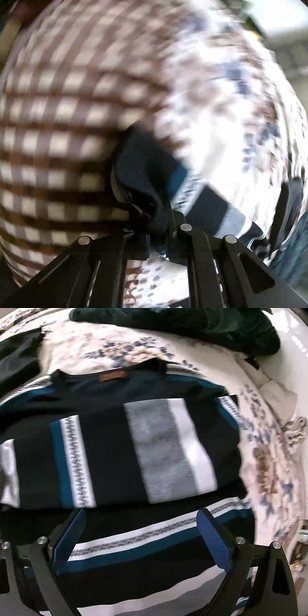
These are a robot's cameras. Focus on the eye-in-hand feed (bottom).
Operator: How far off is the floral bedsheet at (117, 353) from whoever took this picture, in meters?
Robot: Somewhere near 0.250 meters.
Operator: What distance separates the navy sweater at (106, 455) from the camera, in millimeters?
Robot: Roughly 184 millimeters from the viewpoint.
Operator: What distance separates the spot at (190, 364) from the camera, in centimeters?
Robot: 29.8 centimeters from the camera.
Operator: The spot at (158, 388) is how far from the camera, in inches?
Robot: Looks like 9.6 inches.
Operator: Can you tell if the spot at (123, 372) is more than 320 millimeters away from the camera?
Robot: no
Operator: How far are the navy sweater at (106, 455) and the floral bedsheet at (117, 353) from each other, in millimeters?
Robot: Looks like 242 millimeters.
